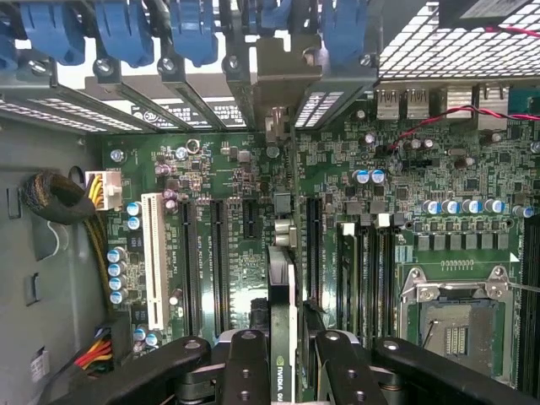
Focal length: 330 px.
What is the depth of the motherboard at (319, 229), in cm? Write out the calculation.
True span ≈ 27.4 cm
Edge pixels: (108, 211), (523, 248)
Apparent span = √((523 - 108)² + (248 - 211)²) = 417 px
Depth = focal length × true span / apparent span = 330 × 27.4 / 417 = 21.7 cm
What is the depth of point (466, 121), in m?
0.192
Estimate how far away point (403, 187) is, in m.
0.215
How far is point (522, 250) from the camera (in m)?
0.219
